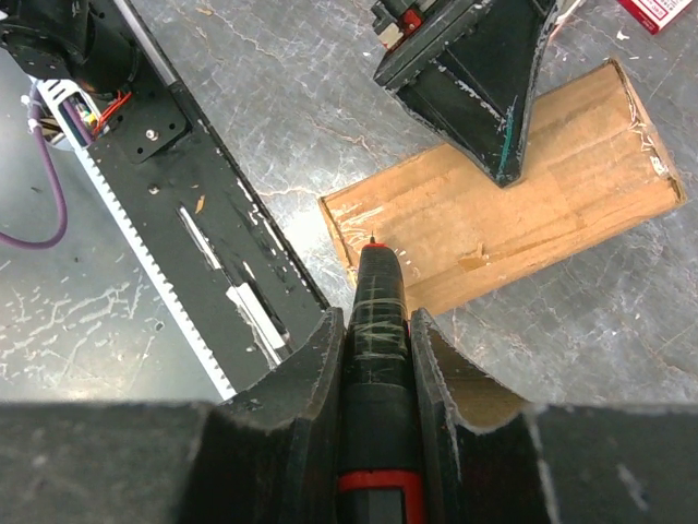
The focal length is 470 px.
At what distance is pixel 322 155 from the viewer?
1.467 feet

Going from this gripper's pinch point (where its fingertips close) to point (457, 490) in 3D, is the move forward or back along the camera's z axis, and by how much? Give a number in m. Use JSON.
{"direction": "back", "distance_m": 0.086}

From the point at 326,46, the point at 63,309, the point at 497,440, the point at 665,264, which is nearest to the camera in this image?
the point at 497,440

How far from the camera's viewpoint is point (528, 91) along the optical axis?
0.622 feet

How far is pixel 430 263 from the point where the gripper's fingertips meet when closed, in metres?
0.09

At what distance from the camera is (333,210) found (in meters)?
0.25

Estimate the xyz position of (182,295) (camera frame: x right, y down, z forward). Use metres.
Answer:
(-0.158, 0.032, 0.466)

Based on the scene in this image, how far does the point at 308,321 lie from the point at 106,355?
207mm

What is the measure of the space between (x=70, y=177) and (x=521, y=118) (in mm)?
466

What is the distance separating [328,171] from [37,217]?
1.006ft

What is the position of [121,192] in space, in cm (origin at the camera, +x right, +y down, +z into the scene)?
(-22.4, -6.9, 48.5)

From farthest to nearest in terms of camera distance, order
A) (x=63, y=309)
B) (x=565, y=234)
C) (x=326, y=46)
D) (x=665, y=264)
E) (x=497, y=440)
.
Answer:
(x=63, y=309) > (x=326, y=46) > (x=665, y=264) > (x=565, y=234) > (x=497, y=440)

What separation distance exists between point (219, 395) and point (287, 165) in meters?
0.23

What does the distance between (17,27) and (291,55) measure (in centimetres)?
21.1

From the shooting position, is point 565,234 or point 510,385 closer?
point 565,234

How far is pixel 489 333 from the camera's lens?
409 mm

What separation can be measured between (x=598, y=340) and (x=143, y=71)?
0.49 m

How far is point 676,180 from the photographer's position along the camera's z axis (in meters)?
0.21

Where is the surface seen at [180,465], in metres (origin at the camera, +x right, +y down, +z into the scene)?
(-0.013, 0.016, 0.038)

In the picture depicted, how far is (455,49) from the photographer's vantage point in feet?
0.61

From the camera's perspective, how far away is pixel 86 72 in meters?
0.43

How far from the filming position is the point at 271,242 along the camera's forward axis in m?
0.45

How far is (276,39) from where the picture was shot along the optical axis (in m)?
0.46

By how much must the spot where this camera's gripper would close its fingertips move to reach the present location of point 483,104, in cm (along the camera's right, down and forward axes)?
(4.8, -8.5, 5.0)

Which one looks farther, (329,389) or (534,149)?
(534,149)

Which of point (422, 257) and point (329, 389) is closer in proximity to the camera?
point (329, 389)

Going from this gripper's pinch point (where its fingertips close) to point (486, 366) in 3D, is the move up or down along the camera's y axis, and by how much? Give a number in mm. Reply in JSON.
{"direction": "down", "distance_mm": 75}
